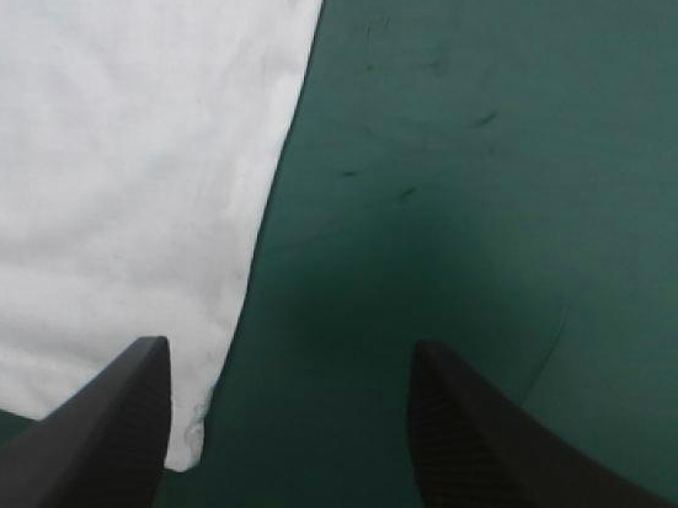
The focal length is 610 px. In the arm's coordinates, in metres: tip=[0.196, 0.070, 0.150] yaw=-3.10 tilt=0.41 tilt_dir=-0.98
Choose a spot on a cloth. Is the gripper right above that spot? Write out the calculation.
Cloth: at (91, 106)
Where the gripper would land: (335, 322)
Gap right in the picture ~ -0.084 m
Gap up in the picture ~ 0.070 m
Picture right, in the arm's axes = (cos(yaw), sin(yaw)) = (cos(-3.10), sin(-3.10)) = (-0.999, -0.042)
Picture up, in the arm's axes = (-sin(yaw), cos(yaw)) = (0.042, -0.999)
Move = gap right * picture right + gap up * picture up = -0.084 * (-0.999, -0.042) + 0.070 * (0.042, -0.999) = (0.087, -0.066) m
New position = tip + move = (0.196, 0.070) + (0.087, -0.066) = (0.283, 0.004) m
Length of the move = sqrt(0.087**2 + (-0.066)**2) = 0.109 m
Lined up (within 0.02 m)? 0.109 >= 0.02, so no
